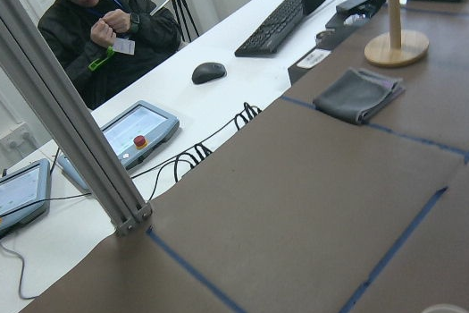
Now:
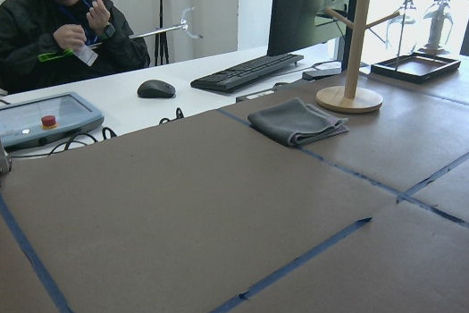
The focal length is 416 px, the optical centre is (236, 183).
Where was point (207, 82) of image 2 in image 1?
[250, 49]
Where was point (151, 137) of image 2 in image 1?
[239, 146]
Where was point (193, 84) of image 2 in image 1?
[237, 54]
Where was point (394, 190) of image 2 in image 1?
[460, 150]
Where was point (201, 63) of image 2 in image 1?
[234, 22]
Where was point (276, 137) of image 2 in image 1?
[343, 117]
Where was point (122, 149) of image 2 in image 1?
[223, 166]
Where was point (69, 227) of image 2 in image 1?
[218, 253]
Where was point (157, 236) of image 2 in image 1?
[285, 245]
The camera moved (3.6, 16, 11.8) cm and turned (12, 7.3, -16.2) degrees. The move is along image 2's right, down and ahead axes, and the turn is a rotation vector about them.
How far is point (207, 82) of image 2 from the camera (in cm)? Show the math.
Same point in image 1: (250, 49)
Lens distortion: small
With the camera's turn undone = (250, 49) rotated by (-12, -7.3, 16.2) degrees = (221, 141)
Disparity in y = 141 − 82 = 59 px
Pixels from centre = 141 − 183 = -42 px
Depth = (focal length × move down − pixels from centre × move ahead) / disparity = (416 × 16 − (-42) × 11.8) / 59 = (6656 − (-495.6)) / 59 = 7151.6 / 59 = 121.2 cm
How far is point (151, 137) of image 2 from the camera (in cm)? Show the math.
Same point in image 1: (239, 146)
Lens distortion: small
With the camera's turn undone = (239, 146) rotated by (-12, -7.3, 16.2) degrees = (184, 227)
Disparity in y = 227 − 137 = 90 px
Pixels from centre = 227 − 183 = 44 px
Depth = (focal length × move down − pixels from centre × move ahead) / disparity = (416 × 16 − 44 × 11.8) / 90 = (6656 − 519.2) / 90 = 6136.8 / 90 = 68.2 cm
